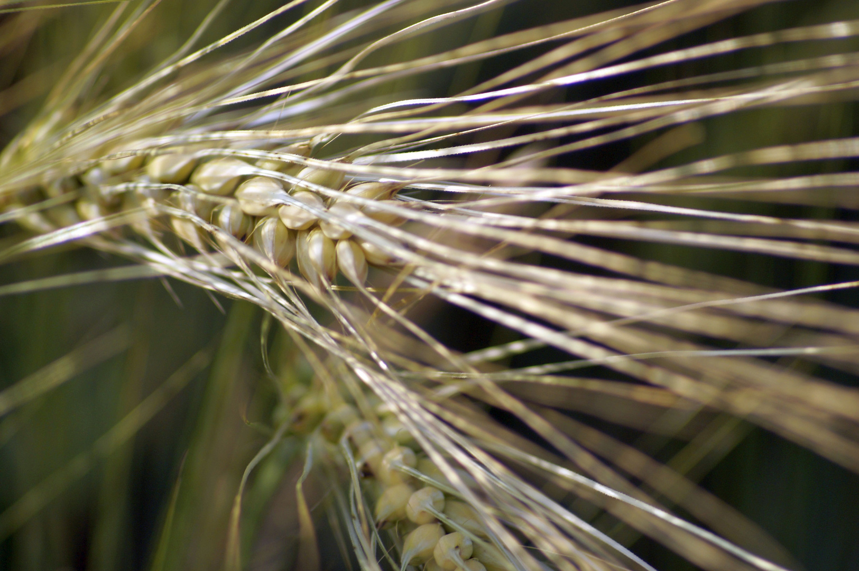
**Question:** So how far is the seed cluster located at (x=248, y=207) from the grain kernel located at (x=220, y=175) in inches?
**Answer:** 0.3 inches

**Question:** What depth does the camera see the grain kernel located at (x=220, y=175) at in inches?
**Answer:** 3.0 inches

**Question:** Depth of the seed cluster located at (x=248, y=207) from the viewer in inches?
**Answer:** 2.9 inches

